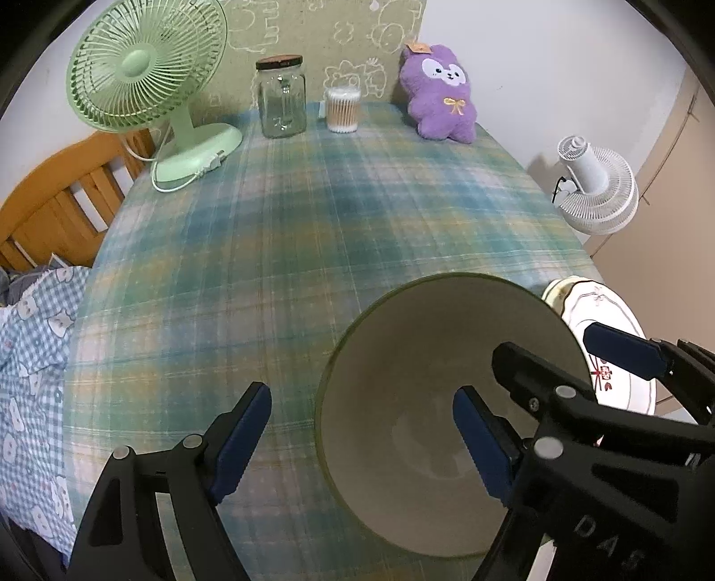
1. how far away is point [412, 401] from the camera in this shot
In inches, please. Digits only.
5.7
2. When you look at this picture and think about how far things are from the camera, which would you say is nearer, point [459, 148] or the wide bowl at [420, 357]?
wide bowl at [420, 357]
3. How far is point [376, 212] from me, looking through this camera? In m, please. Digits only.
0.291
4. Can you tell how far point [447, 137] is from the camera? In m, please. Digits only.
0.417
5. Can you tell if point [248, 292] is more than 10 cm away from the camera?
Yes
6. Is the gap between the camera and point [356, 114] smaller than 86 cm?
Yes
